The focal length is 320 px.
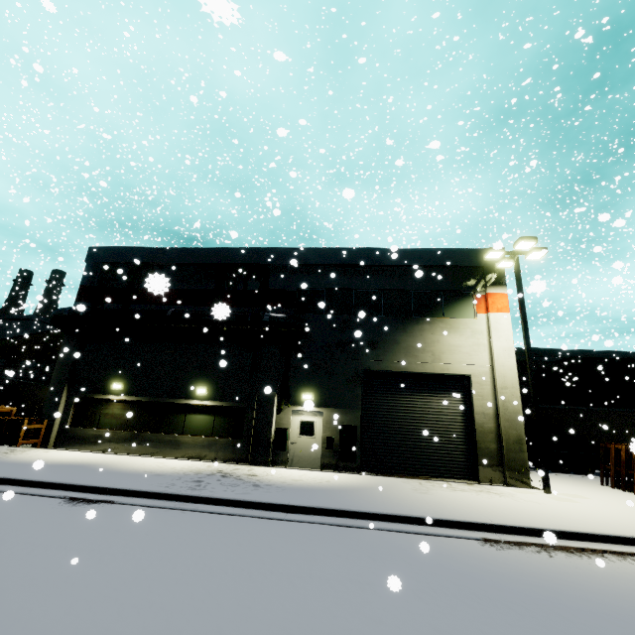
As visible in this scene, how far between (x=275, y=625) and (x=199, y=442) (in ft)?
40.8

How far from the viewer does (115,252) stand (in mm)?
18406

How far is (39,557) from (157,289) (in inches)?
239

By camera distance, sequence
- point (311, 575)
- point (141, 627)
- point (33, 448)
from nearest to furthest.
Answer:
point (141, 627)
point (311, 575)
point (33, 448)

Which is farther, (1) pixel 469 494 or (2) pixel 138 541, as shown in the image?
(1) pixel 469 494

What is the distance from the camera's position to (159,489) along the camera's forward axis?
863cm

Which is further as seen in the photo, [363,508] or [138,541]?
[363,508]

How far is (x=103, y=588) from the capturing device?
174 inches

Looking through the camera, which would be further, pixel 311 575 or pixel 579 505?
pixel 579 505

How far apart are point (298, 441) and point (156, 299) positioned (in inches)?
427

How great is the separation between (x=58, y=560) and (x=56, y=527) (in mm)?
1770

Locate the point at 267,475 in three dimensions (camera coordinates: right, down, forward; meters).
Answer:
(-1.84, 5.80, 11.63)

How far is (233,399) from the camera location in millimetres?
15484

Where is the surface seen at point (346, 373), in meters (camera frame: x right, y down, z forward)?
(1.41, 2.70, 15.32)

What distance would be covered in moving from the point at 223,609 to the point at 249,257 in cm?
1531

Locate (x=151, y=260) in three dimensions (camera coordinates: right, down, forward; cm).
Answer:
(-943, -324, 1802)

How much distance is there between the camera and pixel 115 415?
628 inches

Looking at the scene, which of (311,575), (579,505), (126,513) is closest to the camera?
(311,575)

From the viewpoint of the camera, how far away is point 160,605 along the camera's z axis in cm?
412

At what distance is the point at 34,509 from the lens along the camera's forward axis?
7.41 meters

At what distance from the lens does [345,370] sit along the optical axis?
15.4 m

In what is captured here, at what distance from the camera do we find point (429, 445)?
14305 mm

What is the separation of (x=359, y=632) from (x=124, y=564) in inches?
152
